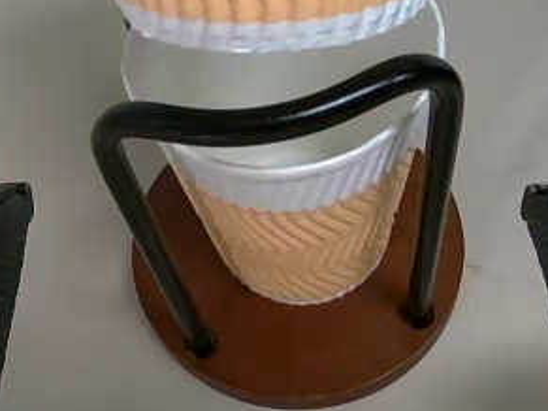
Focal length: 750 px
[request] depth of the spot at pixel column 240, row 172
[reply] Relative to the camera, the spot at pixel column 240, row 172 sits at a depth of 5.9 inches.
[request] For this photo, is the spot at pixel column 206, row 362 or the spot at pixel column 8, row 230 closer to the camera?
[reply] Comparing how far the spot at pixel column 206, row 362 and the spot at pixel column 8, row 230 are from the camera, the nearer is the spot at pixel column 8, row 230.
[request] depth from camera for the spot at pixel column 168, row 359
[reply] The range from the camera to the spot at pixel column 168, row 359 is 9.5 inches.
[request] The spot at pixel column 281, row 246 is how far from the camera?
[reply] Along the camera's viewing axis, the spot at pixel column 281, row 246 is 7.2 inches out.
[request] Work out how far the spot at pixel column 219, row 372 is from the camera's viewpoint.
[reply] Seen from the camera, the spot at pixel column 219, row 372 lies at a depth of 8.9 inches.
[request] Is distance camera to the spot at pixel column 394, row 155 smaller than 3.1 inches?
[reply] nope
